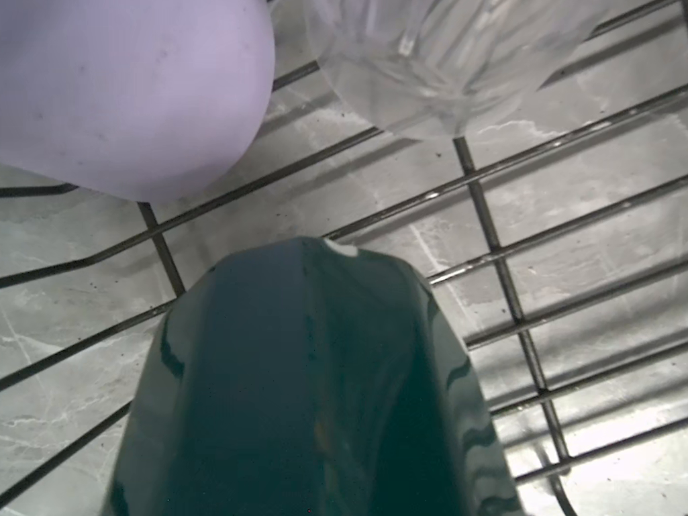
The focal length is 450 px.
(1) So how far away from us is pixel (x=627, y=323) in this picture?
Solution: 17.8 centimeters.
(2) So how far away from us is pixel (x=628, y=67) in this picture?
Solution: 17.0 centimeters.
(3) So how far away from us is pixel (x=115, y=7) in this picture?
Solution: 7.4 centimeters.
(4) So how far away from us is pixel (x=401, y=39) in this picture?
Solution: 9.7 centimeters.
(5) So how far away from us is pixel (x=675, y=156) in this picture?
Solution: 17.2 centimeters.
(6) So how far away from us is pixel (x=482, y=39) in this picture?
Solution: 9.0 centimeters.
